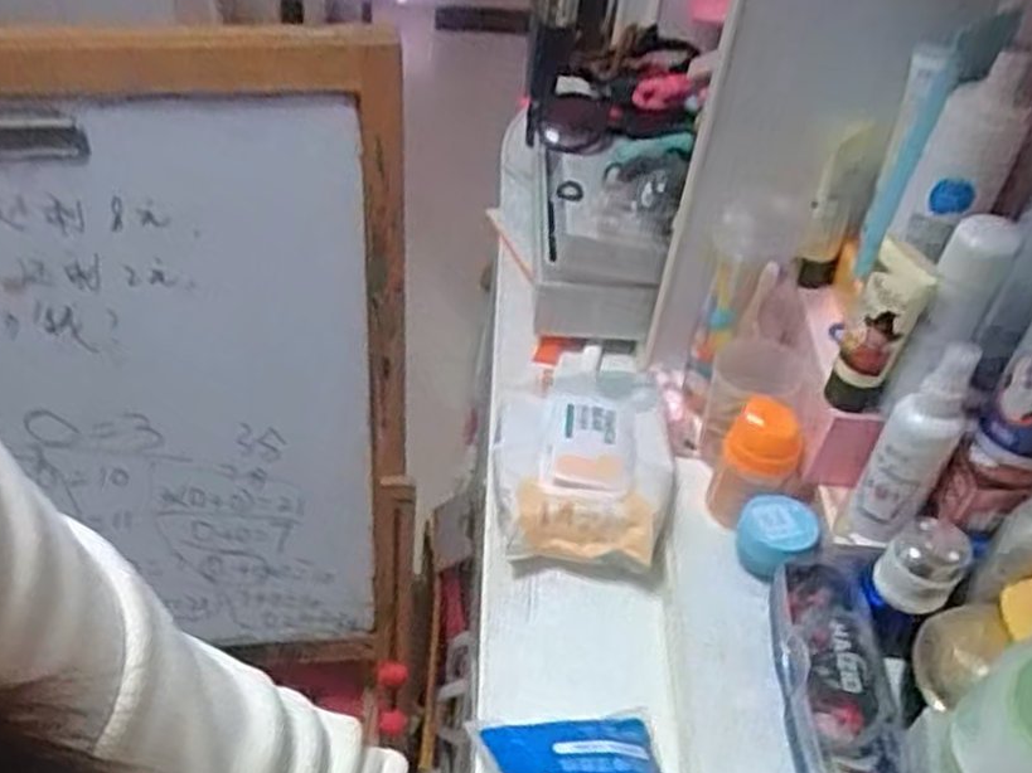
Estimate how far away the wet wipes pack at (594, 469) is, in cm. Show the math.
Endpoints: (583, 365), (583, 567)
Physical size ≈ 14.4 cm
Apparent size = 567 - 365 = 202 px
Focal length ≈ 970 px
Distance from the camera = focal length * physical size / apparent size = 970 * 14.4 / 202 = 69.1 cm
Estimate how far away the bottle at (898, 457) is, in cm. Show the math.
Endpoints: (966, 343), (864, 546)
Physical size ≈ 13.4 cm
Apparent size = sqrt((966 - 864)^2 + (546 - 343)^2) = 227 px
Distance from the camera = focal length * physical size / apparent size = 970 * 13.4 / 227 = 57.3 cm
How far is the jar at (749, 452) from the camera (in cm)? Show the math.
Endpoints: (787, 405), (722, 526)
Physical size ≈ 9.1 cm
Apparent size = sqrt((787 - 722)^2 + (526 - 405)^2) = 137 px
Distance from the camera = focal length * physical size / apparent size = 970 * 9.1 / 137 = 64.4 cm
